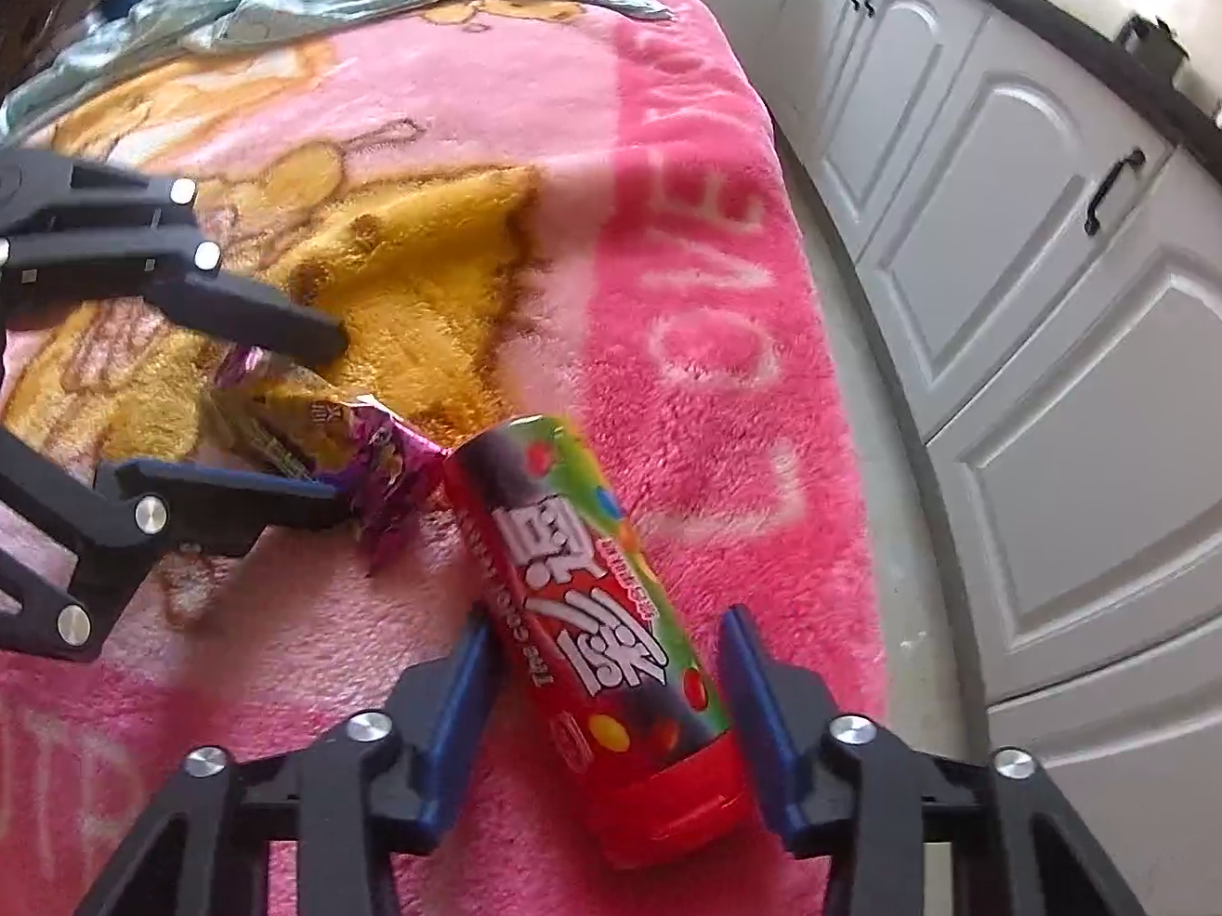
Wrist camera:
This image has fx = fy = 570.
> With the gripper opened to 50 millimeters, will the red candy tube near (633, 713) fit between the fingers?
yes
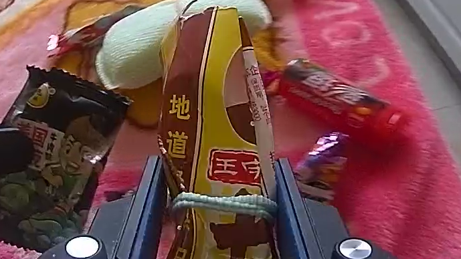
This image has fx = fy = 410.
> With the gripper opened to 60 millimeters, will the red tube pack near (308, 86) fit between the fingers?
yes
